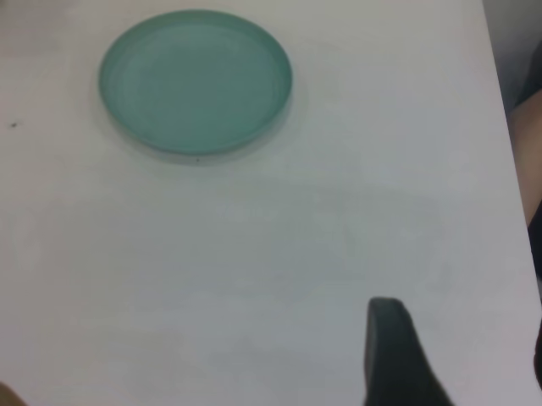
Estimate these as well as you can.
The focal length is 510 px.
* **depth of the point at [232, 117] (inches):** 21.2
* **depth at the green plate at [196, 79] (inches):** 22.1
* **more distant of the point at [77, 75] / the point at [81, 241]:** point at [77, 75]
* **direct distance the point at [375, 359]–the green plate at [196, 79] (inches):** 19.8
